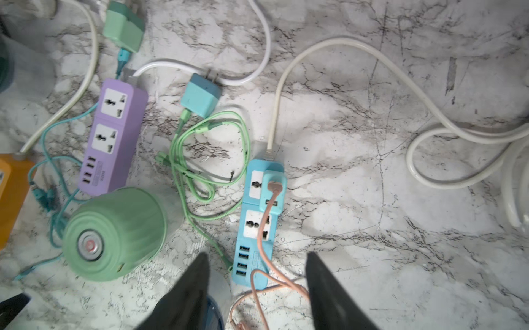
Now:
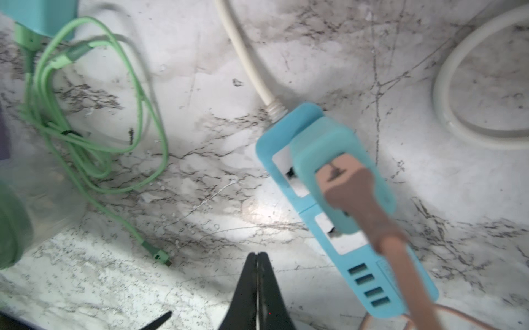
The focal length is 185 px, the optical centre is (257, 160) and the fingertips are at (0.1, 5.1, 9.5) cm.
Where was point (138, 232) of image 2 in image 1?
[219, 246]
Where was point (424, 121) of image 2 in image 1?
[404, 174]
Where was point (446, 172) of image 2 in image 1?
[419, 201]
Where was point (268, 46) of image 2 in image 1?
[324, 133]
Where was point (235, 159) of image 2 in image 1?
[301, 191]
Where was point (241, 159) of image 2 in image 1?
[304, 192]
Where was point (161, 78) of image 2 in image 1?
[260, 143]
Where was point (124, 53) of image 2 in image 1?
[240, 128]
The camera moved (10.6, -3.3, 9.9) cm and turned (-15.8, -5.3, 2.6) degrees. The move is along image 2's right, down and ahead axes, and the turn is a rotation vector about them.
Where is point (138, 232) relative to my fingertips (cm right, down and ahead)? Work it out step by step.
Same point in image 1: (219, 246)
Lens distortion: small
Corrected for the turn = (219, 246) rotated by (15.8, 5.3, -2.6) degrees = (241, 190)
Shift in x = 241 − 138 = 103 px
Pixels from centre = 241 − 257 = -16 px
Depth = (focal length × move right − pixels from centre × move ahead) / shift = (185 × 10.6 − (-16) × 9.9) / 103 = (1961 − (-158.4)) / 103 = 2119.4 / 103 = 20.6 cm
Right of the camera ≈ -13.3 cm
Down from the camera ≈ 7.5 cm
Offset = (right, down, depth) − fingertips = (-13.3, 7.5, 20.6) − (0.1, 5.1, 9.5) = (-13.4, 2.4, 11.1) cm
Between the fingers? no
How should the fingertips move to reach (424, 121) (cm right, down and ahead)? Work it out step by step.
Same point in image 1: (404, 174)
Lens distortion: small
Corrected for the turn = (404, 174) rotated by (15.8, 5.3, -2.6) degrees = (438, 113)
Shift in x = 438 − 424 = 14 px
Pixels from centre = 438 − 257 = 181 px
Depth = (focal length × move right − pixels from centre × move ahead) / shift = (185 × 10.6 − 181 × 9.9) / 14 = (1961 − 1791.9) / 14 = 169.1 / 14 = 12.1 cm
Right of the camera ≈ 10.9 cm
Down from the camera ≈ -2.4 cm
Offset = (right, down, depth) − fingertips = (10.9, -2.4, 12.1) − (0.1, 5.1, 9.5) = (10.8, -7.5, 2.6) cm
Between the fingers? no
